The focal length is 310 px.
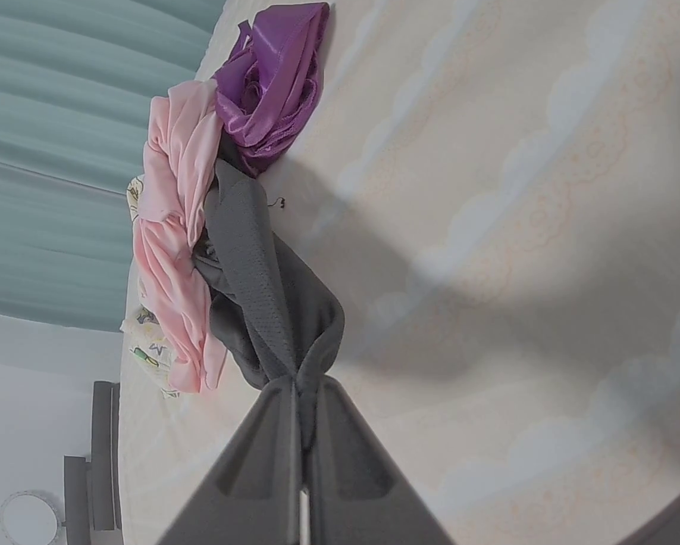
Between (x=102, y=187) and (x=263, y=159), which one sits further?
(x=102, y=187)

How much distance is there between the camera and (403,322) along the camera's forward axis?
135 mm

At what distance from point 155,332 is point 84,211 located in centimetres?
182.6

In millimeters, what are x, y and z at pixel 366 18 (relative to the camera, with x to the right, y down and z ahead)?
(25, -173, 171)

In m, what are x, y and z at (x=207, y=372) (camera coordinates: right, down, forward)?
(-0.121, 0.098, 0.273)

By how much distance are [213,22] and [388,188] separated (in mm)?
1470

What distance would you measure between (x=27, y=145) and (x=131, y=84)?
2.243 feet

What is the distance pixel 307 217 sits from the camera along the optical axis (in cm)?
20.0

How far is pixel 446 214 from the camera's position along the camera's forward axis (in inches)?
4.84

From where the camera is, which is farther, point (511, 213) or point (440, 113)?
point (440, 113)

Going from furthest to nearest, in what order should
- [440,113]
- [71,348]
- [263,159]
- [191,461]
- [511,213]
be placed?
[71,348]
[191,461]
[263,159]
[440,113]
[511,213]

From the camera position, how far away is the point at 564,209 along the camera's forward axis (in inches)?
3.45

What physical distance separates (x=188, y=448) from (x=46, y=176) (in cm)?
180.7

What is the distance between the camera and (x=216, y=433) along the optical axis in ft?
0.890

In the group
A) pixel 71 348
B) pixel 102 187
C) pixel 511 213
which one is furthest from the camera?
pixel 71 348

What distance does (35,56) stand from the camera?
28.79 inches

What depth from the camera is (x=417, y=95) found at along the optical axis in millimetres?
137

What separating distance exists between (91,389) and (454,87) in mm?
3123

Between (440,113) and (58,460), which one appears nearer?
(440,113)

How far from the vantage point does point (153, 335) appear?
0.297m

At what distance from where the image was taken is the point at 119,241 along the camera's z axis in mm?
1742

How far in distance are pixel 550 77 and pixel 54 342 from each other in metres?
3.190

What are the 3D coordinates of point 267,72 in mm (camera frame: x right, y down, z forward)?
(-52, -151, 198)
